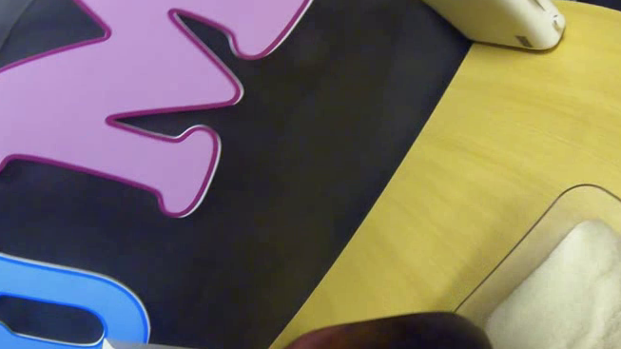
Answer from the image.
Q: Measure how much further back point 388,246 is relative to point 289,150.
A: Approx. 0.126 m
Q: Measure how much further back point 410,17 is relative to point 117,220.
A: Approx. 0.136 m
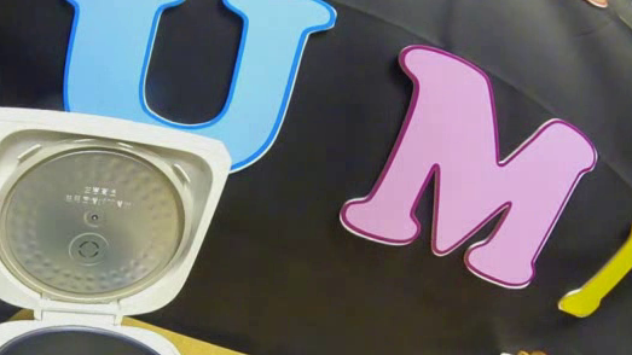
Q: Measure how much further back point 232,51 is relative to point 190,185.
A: Approx. 0.066 m
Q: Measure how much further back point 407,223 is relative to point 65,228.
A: Approx. 0.215 m
